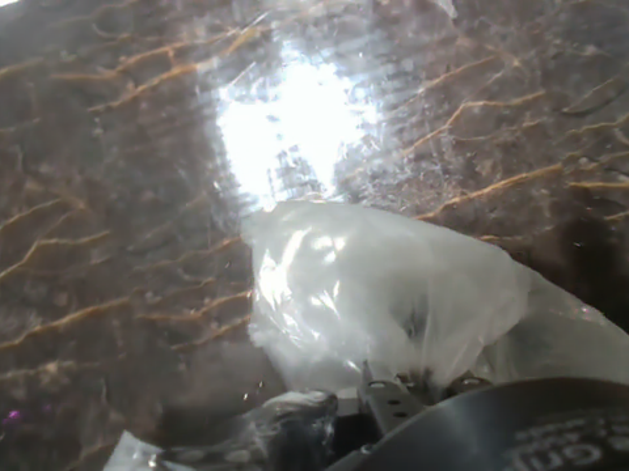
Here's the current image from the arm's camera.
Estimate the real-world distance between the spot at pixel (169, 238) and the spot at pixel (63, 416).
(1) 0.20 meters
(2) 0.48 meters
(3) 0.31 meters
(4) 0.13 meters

4

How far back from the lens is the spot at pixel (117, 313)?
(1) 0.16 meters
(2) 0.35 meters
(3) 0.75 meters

2

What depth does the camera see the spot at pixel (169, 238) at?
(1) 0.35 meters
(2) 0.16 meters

1

